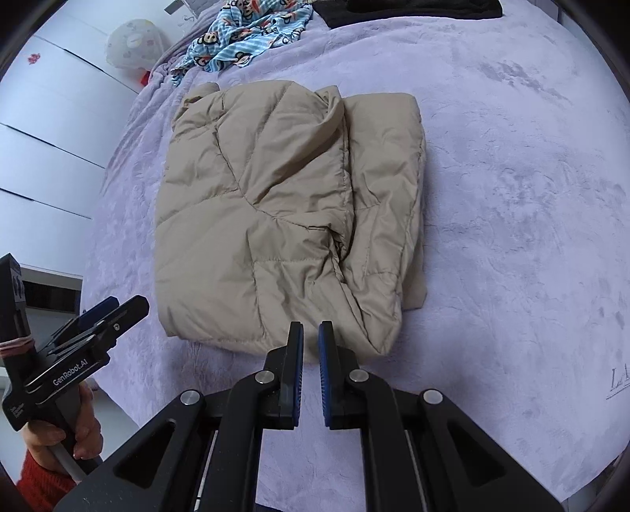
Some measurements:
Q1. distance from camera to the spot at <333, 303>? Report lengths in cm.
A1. Roughly 14.1cm.

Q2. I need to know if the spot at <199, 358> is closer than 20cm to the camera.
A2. no

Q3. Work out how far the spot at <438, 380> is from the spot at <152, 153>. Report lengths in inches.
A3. Around 28.7in, point to point.

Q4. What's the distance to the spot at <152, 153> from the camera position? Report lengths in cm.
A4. About 48.2cm from the camera.

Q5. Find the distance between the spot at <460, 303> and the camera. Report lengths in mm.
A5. I'd estimate 197mm.

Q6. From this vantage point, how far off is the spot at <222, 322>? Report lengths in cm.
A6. Around 16.5cm.

